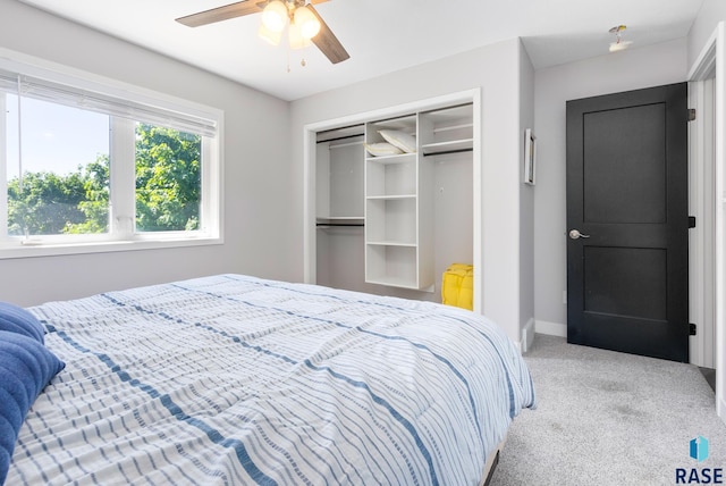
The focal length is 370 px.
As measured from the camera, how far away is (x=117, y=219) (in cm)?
278

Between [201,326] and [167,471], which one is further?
[201,326]

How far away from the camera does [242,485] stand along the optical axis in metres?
0.55

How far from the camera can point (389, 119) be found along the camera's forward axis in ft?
11.5

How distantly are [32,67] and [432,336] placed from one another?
2.87 metres

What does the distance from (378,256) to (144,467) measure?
11.0 feet

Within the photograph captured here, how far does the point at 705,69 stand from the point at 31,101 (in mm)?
4385

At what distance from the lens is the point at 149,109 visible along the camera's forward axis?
113 inches

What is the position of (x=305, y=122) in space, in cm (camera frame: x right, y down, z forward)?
(-61, -128, 392)

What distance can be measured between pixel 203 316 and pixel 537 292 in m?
2.98

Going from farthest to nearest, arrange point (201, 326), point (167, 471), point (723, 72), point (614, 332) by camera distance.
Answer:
point (614, 332)
point (723, 72)
point (201, 326)
point (167, 471)

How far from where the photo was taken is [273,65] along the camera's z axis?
315 cm

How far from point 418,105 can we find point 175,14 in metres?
1.89

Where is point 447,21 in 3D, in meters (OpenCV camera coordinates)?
(0.57, -1.51, 2.51)

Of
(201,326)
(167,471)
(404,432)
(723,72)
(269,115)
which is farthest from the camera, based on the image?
(269,115)

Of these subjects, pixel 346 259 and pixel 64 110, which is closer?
pixel 64 110

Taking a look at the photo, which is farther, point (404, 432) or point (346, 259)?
point (346, 259)

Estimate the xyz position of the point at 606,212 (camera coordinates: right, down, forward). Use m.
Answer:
(1.96, -0.24, 2.97)

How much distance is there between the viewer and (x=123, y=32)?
102 inches

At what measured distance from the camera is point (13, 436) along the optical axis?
1.96 feet

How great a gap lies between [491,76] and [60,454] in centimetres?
313

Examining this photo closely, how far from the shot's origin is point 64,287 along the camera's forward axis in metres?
2.43

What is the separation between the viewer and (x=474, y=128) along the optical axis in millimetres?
2906
